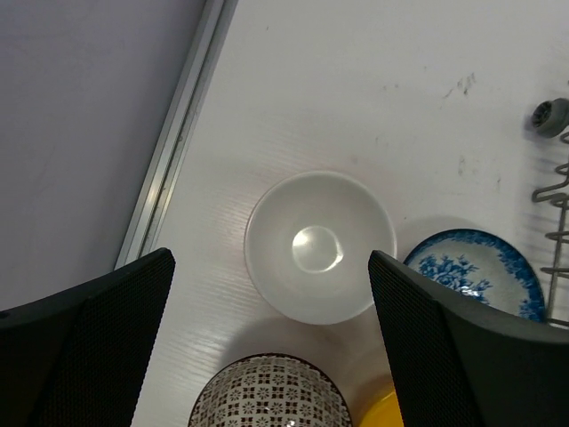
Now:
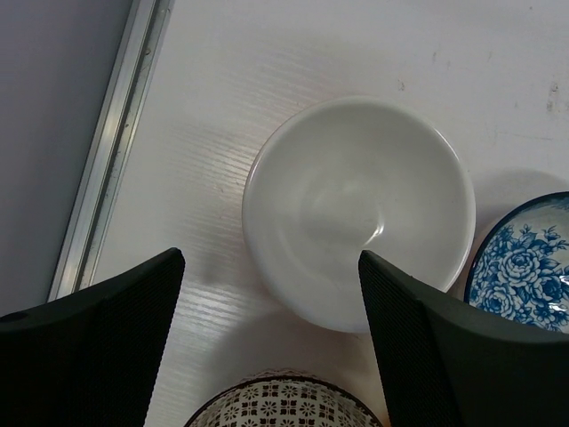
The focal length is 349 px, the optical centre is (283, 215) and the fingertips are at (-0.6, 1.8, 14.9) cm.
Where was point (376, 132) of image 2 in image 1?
[332, 192]
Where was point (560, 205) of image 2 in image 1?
[461, 238]
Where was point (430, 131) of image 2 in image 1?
[367, 193]
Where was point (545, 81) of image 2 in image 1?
[455, 155]
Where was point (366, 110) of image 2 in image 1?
[323, 179]
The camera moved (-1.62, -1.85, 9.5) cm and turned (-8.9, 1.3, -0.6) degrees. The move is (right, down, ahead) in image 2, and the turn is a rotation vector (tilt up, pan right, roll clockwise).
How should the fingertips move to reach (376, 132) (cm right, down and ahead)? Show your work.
Same point in image 1: (332, 192)
Lens distortion: small
Without the rotation = (332, 192) rotated by (8.9, -1.3, 0.6) degrees = (325, 137)
Parallax in x = 325 − 376 = -51 px
Pixels from centre = 325 − 283 = 42 px
Depth = (focal length × move right − pixels from centre × move ahead) ÷ parallax = (349 × (-1.62) − 42 × 9.5) ÷ (-51) = (-565.38 − 399) ÷ (-51) = -964.38 ÷ (-51) = 18.9 cm
Right of the camera = (x − centre x) × depth ÷ focal length = (376 − 283) × 18.9 ÷ 349 = 5.0 cm
Down from the camera = (y − centre y) × depth ÷ focal length = (132 − 215) × 18.9 ÷ 349 = -4.5 cm
From the fingertips = (right, down, depth) − fingertips = (5.0, -4.5, 18.9) − (-0.6, 1.8, 14.9) = (5.6, -6.3, 4.0) cm
Would closing now pinch that exact spot? no
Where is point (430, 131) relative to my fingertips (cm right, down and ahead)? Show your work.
Same point in image 1: (367, 193)
Lens distortion: small
Without the rotation = (367, 193) rotated by (8.9, -1.3, 0.6) degrees = (361, 139)
Parallax in x = 361 − 430 = -69 px
Pixels from centre = 361 − 283 = 78 px
Depth = (focal length × move right − pixels from centre × move ahead) ÷ parallax = (349 × (-1.62) − 78 × 9.5) ÷ (-69) = (-565.38 − 741) ÷ (-69) = -1306.38 ÷ (-69) = 18.9 cm
Right of the camera = (x − centre x) × depth ÷ focal length = (430 − 283) × 18.9 ÷ 349 = 8.0 cm
Down from the camera = (y − centre y) × depth ÷ focal length = (131 − 215) × 18.9 ÷ 349 = -4.5 cm
From the fingertips = (right, down, depth) − fingertips = (8.0, -4.5, 18.9) − (-0.6, 1.8, 14.9) = (8.6, -6.3, 4.0) cm
Would closing now pinch that exact spot? no
